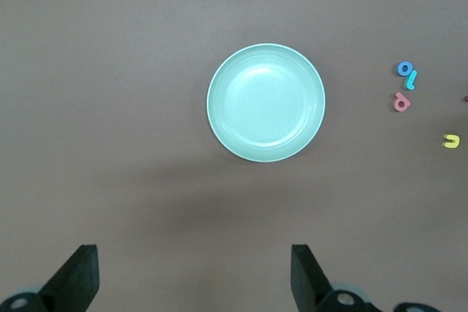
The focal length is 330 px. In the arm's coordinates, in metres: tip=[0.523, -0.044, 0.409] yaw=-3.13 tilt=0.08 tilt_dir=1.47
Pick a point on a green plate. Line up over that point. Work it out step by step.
Green plate: pixel (264, 102)
Going straight down, the gripper lands at: (212, 127)
Offset right in the image ≈ 0.090 m
Offset up in the image ≈ 0.037 m
Image right, in the arm's axes = (cos(yaw), sin(yaw)) = (cos(-3.13), sin(-3.13)) = (-1.000, -0.012)
Image up, in the arm's axes = (-sin(yaw), cos(yaw)) = (0.012, -1.000)
Move = offset right * image right + offset up * image up = 0.090 * (-1.000, -0.012) + 0.037 * (0.012, -1.000) = (-0.090, -0.038) m
Goal = tip + move = (0.523, -0.044) + (-0.090, -0.038) = (0.433, -0.082) m
Length of the move = sqrt((-0.090)^2 + (-0.038)^2) = 0.098 m
Already lined up (within 0.02 m)? 0.098 >= 0.02, so no
